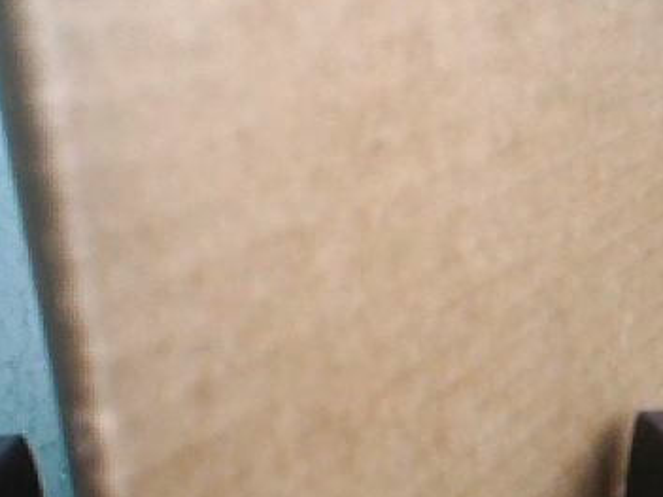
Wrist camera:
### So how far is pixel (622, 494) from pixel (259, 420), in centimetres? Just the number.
7.1

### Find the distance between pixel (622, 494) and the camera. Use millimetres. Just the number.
129

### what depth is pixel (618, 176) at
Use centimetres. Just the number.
11.9

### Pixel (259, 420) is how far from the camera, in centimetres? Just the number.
7.8

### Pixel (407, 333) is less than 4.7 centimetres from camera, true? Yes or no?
No

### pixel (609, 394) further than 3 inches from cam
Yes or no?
Yes

